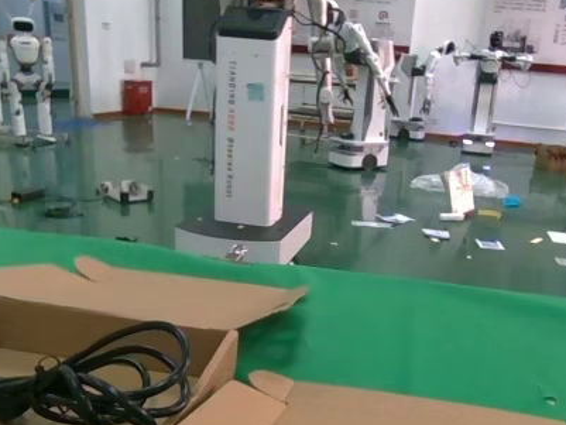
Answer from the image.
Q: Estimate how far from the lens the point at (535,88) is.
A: 616.1cm
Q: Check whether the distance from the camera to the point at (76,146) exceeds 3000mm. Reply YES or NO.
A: YES
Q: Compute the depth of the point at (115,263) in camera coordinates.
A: 78.1cm
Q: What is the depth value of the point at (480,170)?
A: 558.9cm
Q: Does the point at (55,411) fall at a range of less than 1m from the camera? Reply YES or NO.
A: YES
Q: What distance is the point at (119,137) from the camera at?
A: 650.8cm
